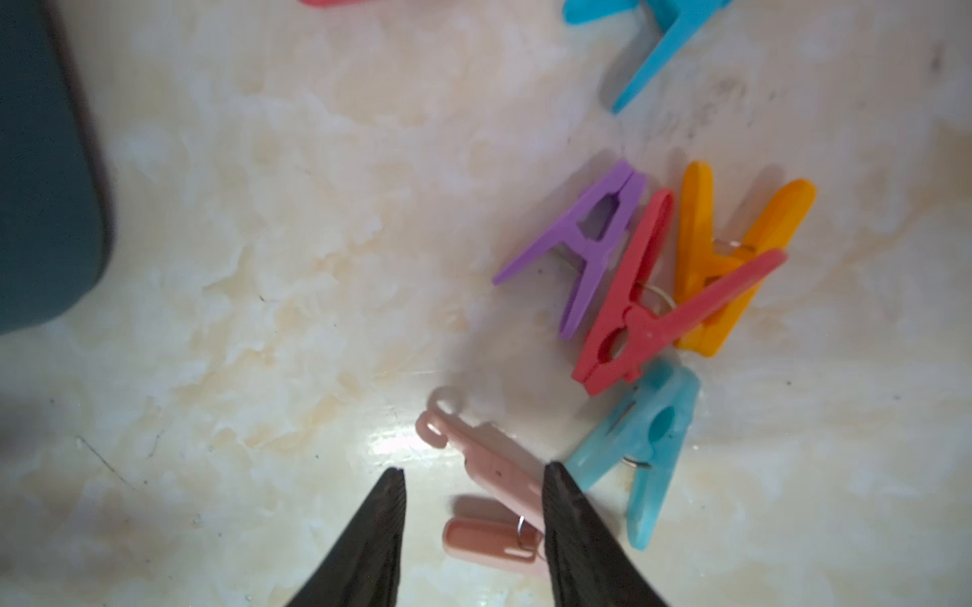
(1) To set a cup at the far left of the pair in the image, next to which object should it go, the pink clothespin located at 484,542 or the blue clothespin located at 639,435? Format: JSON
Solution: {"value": "the pink clothespin"}
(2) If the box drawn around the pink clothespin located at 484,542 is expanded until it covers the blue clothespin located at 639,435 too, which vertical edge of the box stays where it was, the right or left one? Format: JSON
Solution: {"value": "left"}
